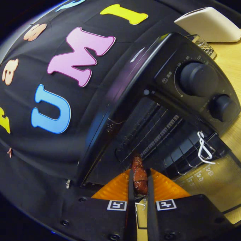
need distance the black toaster oven located at (135, 98) to pixel (234, 106)
Use cm. Round it.
12 centimetres.
Tell me how far into the scene the black toaster oven located at (135, 98) sits, measured from the camera. Use cm. Round it.
9 centimetres.
Pixel (106, 43) or pixel (234, 106): which one is nearer the camera?
Pixel (234, 106).
I want to know how far pixel (73, 90) is from the camera. Use cm. Round it.
60 centimetres.
depth of pixel (73, 151)
Use cm. Round it.
76 centimetres.
How far is pixel (201, 168) away from pixel (73, 90) (cm)? Round it.
68 centimetres.
For this photo, is pixel (201, 168) or pixel (99, 50) closer to the camera?
Pixel (201, 168).
